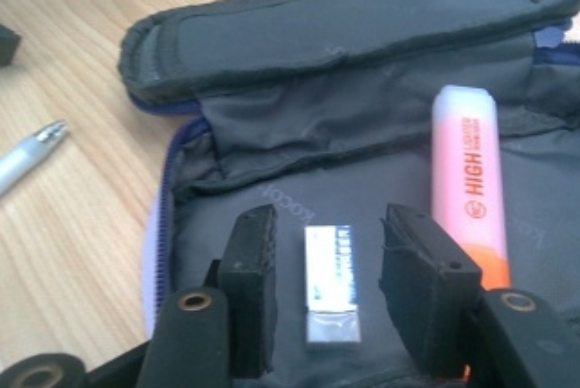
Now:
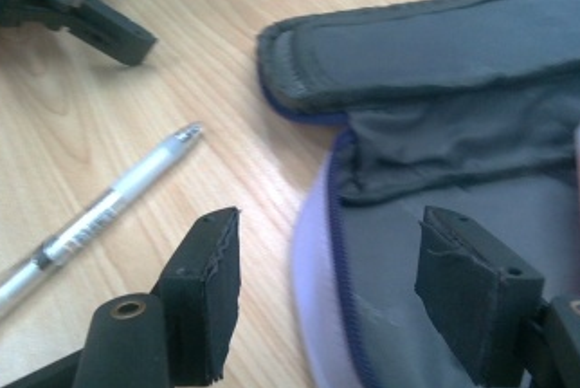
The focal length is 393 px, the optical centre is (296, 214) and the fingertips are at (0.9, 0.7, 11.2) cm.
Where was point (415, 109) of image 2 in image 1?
[270, 93]
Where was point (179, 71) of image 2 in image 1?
[51, 69]
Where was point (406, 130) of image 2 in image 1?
[265, 115]
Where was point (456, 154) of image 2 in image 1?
[321, 135]
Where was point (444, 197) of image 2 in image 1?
[305, 179]
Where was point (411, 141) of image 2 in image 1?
[272, 126]
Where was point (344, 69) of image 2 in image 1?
[200, 57]
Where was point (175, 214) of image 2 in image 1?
[34, 217]
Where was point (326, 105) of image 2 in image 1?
[176, 94]
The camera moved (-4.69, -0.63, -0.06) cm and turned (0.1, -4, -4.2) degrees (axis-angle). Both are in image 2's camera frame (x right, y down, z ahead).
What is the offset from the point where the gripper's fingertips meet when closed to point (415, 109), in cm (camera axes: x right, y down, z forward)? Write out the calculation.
In image 1: (270, 93)
Lens distortion: small
With the camera's turn undone = (270, 93) rotated by (-0.1, 4, 4.2) degrees = (306, 93)
Shift in x = 306 - 415 = -109 px
Pixels from centre = 306 - 296 = 10 px
Depth = (focal length * move right - pixels from centre * move ahead) / shift = (393 * (-4.69) - 10 * (-0.06)) / (-109) = (-1843.17 - (-0.6)) / (-109) = -1842.57 / (-109) = 16.9 cm
Right of the camera = (x - centre x) * depth / focal length = (415 - 296) * 16.9 / 393 = 5.1 cm
Down from the camera = (y - centre y) * depth / focal length = (109 - 214) * 16.9 / 393 = -4.5 cm
Offset = (right, down, depth) - fingertips = (5.1, -4.5, 16.9) - (0.9, 0.7, 11.2) = (4.2, -5.2, 5.7) cm
Between the fingers? no
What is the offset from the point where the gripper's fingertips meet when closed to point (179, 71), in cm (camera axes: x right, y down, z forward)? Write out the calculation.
In image 1: (51, 69)
Lens distortion: small
With the camera's turn undone = (51, 69) rotated by (-0.1, 4, 4.2) degrees = (98, 59)
Shift in x = 98 - 179 = -81 px
Pixels from centre = 98 - 296 = -198 px
Depth = (focal length * move right - pixels from centre * move ahead) / shift = (393 * (-4.69) - (-198) * (-0.06)) / (-81) = (-1843.17 - 11.88) / (-81) = -1855.05 / (-81) = 22.9 cm
Right of the camera = (x - centre x) * depth / focal length = (179 - 296) * 22.9 / 393 = -6.8 cm
Down from the camera = (y - centre y) * depth / focal length = (71 - 214) * 22.9 / 393 = -8.3 cm
Offset = (right, down, depth) - fingertips = (-6.8, -8.3, 22.9) - (0.9, 0.7, 11.2) = (-7.7, -9.0, 11.7) cm
Between the fingers? no
